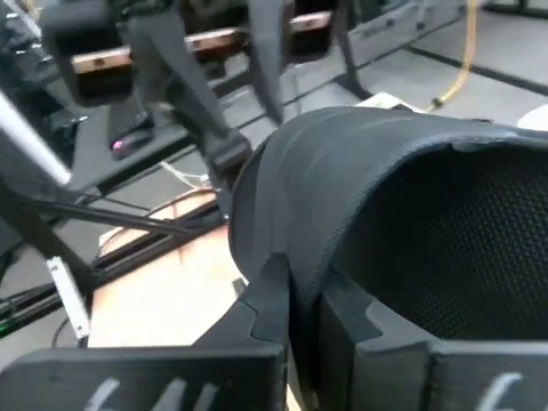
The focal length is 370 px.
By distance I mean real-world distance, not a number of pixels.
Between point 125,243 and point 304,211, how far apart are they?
0.789m

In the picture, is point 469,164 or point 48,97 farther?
point 48,97

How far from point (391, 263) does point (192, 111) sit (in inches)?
6.22

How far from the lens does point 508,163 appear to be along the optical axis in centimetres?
13.8

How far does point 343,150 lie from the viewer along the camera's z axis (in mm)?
97

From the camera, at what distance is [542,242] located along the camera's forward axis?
13.8cm

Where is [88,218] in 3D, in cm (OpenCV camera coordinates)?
(-33.7, 2.4, 66.1)

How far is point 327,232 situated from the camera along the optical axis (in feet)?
0.265

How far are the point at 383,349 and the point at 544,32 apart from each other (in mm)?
3381

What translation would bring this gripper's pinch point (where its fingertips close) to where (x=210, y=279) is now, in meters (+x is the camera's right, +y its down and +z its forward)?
(-0.119, 0.111, 0.540)

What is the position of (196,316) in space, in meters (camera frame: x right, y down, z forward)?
(-0.125, 0.180, 0.594)

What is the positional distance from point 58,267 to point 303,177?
28.02 inches

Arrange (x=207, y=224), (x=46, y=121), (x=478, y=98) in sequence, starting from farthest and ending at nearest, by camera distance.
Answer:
(x=46, y=121) → (x=478, y=98) → (x=207, y=224)

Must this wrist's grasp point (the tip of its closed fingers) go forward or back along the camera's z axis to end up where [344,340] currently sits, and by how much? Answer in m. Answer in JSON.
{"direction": "back", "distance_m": 0.045}

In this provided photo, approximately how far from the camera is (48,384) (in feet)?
0.113

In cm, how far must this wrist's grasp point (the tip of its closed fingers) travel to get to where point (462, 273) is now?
8.1

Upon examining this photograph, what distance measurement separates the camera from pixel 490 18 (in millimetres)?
3079

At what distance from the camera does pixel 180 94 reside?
237mm

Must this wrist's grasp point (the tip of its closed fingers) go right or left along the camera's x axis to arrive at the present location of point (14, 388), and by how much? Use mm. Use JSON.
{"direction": "left", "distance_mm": 33}

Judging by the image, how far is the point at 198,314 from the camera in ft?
1.958

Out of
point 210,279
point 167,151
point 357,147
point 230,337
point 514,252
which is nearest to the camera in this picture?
point 230,337

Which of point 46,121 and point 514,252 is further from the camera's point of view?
point 46,121

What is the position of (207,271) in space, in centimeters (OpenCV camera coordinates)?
(-12.1, 11.9, 66.8)

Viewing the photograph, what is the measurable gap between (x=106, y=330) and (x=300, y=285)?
2.173 feet

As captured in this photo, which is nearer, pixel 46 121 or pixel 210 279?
pixel 210 279

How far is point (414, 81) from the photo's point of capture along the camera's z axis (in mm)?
2716

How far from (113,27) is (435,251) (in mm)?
212
